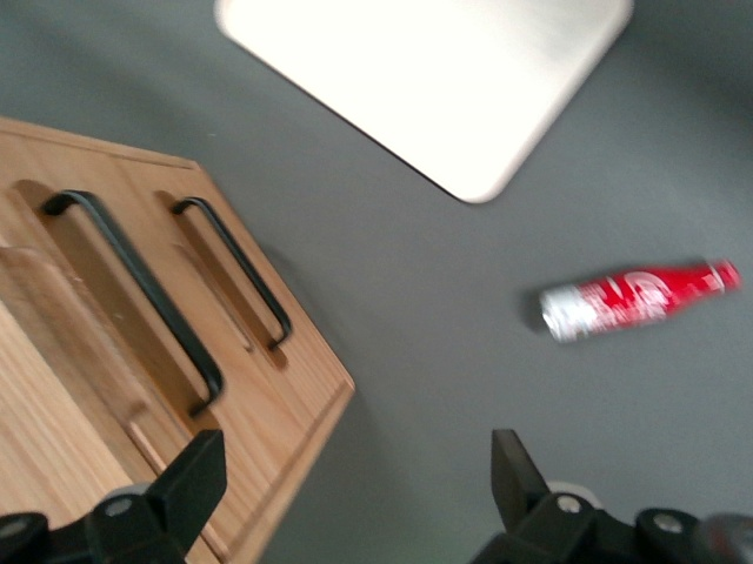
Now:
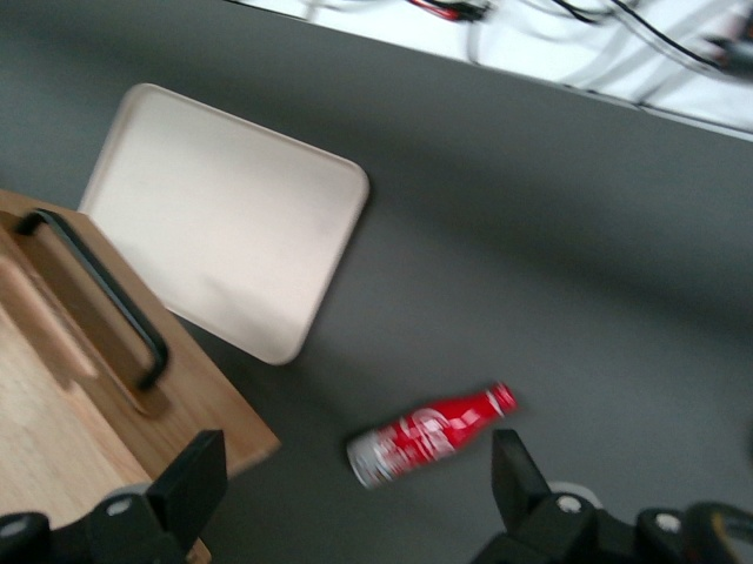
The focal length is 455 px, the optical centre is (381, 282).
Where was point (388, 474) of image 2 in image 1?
[587, 330]
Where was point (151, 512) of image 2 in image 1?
on the gripper
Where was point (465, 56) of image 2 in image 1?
out of view
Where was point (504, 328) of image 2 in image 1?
[738, 202]
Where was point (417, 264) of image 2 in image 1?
[659, 115]
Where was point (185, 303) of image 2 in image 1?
[365, 116]
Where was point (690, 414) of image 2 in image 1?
out of view
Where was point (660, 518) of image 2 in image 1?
on the gripper
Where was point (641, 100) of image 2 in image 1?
out of view
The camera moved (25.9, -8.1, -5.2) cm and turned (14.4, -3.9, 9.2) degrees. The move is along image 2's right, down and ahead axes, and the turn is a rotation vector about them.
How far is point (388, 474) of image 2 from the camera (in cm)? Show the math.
Match in image 1: (587, 330)
Lens distortion: small
Corrected for the turn = (587, 330) rotated by (-14.4, 3.9, -9.2) degrees = (653, 414)
Shift in x = 653 - 388 = 265 px
Pixels from centre = 653 - 381 = 272 px
Depth = (focal length * move right - pixels from centre * move ahead) / shift = (455 * 25.9 - 272 * (-5.2)) / 265 = (11784.5 - (-1414.4)) / 265 = 13198.9 / 265 = 49.8 cm
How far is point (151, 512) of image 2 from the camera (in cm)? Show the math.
Match in image 1: it moves with the camera, so can't triangulate
Estimated depth ≈ 9.9 cm
